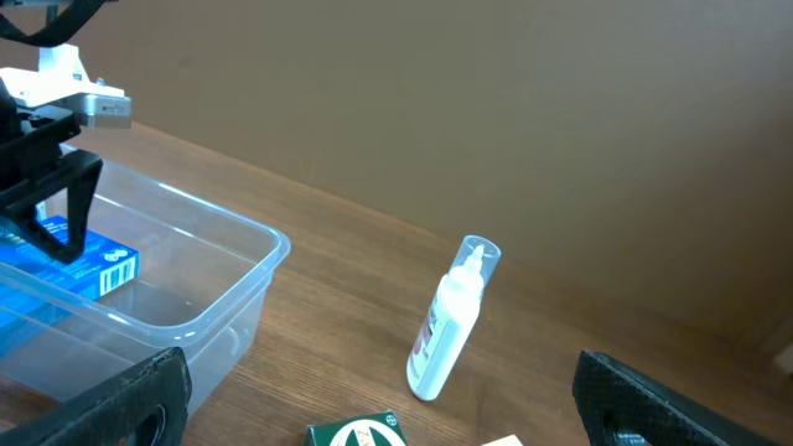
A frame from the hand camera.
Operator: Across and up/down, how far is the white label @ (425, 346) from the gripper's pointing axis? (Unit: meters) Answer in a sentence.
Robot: It's 0.025 m right and 0.154 m down in the gripper's frame.
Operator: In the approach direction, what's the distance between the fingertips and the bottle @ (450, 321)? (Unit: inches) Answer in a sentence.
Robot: The forward distance from the fingertips along the gripper's pointing direction to the bottle @ (450, 321) is 6.6 in.
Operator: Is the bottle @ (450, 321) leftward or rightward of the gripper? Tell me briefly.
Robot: The bottle @ (450, 321) is positioned to the gripper's right.
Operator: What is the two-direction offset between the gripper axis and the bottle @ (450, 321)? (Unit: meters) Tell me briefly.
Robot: Go 0.041 m right and 0.120 m down.
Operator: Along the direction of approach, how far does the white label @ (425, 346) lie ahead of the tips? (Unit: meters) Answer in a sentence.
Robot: Only counting the approach direction, the white label @ (425, 346) is forward of the fingertip plane by 0.181 m.
